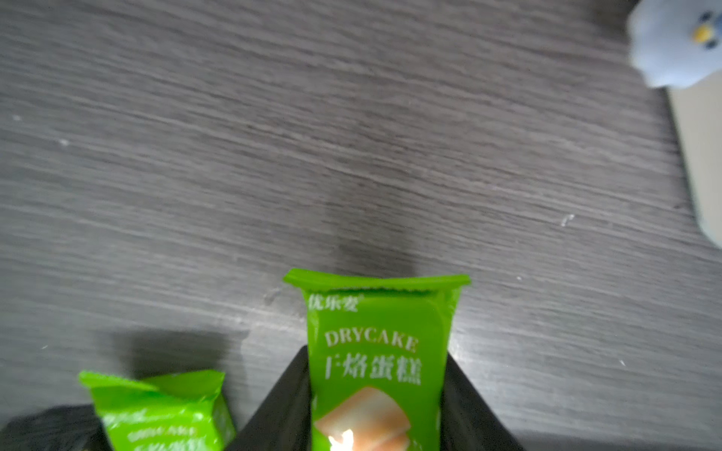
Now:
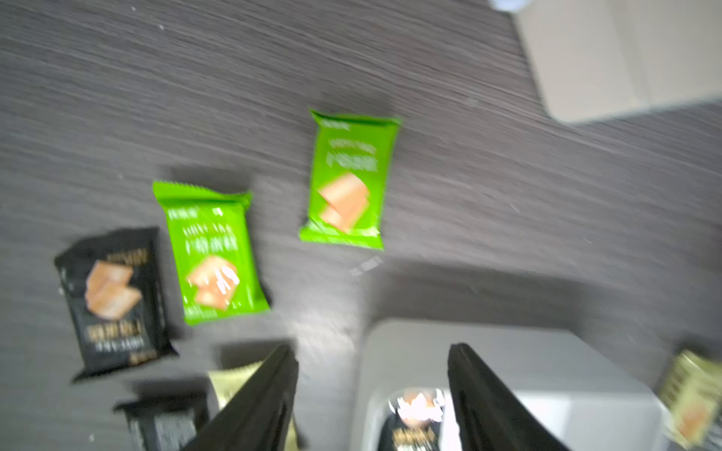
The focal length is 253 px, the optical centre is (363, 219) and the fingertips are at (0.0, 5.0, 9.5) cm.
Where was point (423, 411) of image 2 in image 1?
out of view
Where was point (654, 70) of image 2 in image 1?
out of view
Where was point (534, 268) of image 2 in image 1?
[641, 435]
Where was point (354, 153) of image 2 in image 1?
[376, 353]
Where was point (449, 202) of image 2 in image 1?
[518, 359]
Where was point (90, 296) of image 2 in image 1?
out of view
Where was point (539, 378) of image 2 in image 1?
out of view
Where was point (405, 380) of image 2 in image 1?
out of view
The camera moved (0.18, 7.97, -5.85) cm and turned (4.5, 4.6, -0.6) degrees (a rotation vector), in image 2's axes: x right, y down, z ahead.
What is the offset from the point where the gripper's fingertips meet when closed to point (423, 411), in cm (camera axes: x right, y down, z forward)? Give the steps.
Match in image 1: out of view, so can't triangulate
Depth ≈ 16.0 cm
Right of the camera ≈ 3.8 cm
Down from the camera ≈ 11.4 cm
Offset = (right, down, depth) − fingertips = (3.8, 11.4, 16.0) − (0.0, 5.0, 9.5) = (3.8, 6.4, 6.5) cm
Would the fingertips close on that exact spot? no
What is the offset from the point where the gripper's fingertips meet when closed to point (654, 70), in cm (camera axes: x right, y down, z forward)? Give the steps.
Match in image 1: out of view, so can't triangulate
Depth ≈ 10.8 cm
Right of the camera ≈ 12.5 cm
Down from the camera ≈ -6.0 cm
Offset = (right, down, depth) − fingertips = (12.5, -6.0, 10.8) − (0.0, 5.0, 9.5) = (12.5, -11.0, 1.3) cm
Would the fingertips close on that exact spot? no
